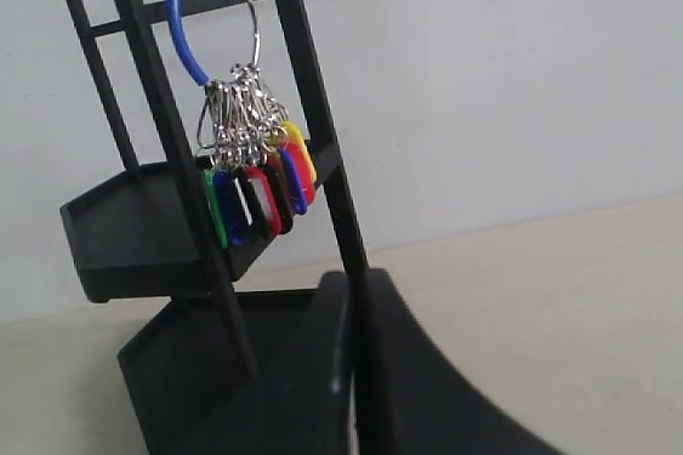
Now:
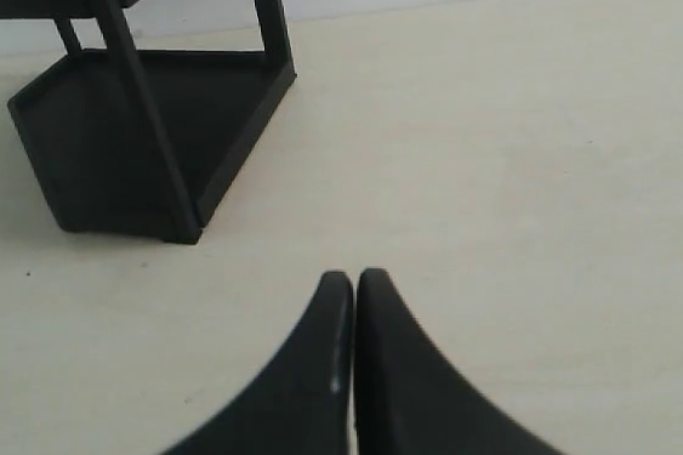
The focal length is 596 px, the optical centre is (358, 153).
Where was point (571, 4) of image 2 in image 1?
[642, 217]
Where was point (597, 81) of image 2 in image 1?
out of view
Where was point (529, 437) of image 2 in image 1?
on the gripper
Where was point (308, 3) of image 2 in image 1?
[386, 234]
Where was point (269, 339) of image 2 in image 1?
out of view
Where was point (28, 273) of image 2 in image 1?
out of view
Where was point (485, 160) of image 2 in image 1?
[582, 396]
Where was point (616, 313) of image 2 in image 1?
out of view
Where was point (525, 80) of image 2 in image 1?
[609, 302]
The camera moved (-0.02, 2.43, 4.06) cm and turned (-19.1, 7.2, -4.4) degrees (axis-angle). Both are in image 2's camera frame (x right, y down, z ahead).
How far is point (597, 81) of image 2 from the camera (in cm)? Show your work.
Match in image 1: out of view, so can't triangulate
Estimated depth ≈ 51.4 cm
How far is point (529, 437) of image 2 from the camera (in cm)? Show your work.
Match in image 1: it moves with the camera, so can't triangulate
Estimated depth ≈ 6.6 cm
